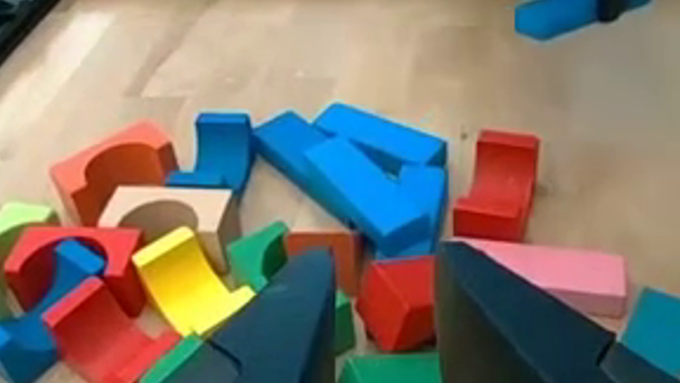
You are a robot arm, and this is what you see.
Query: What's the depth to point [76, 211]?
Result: 38.6 cm
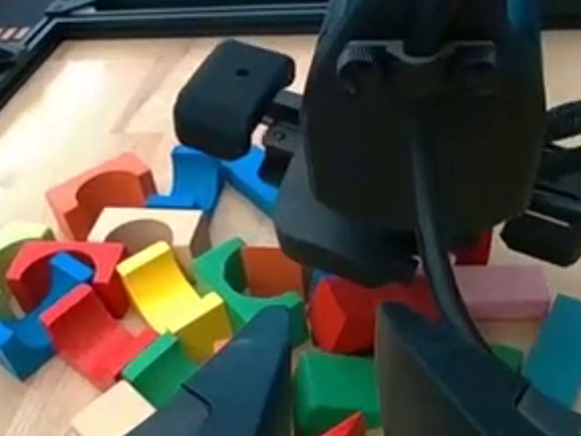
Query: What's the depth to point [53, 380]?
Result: 32.5 cm
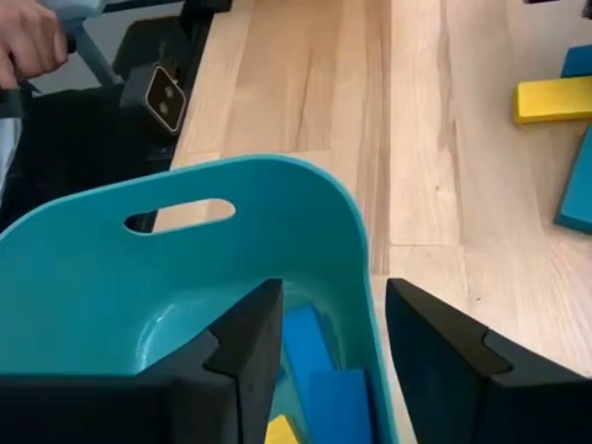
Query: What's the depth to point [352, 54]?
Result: 35.5 cm
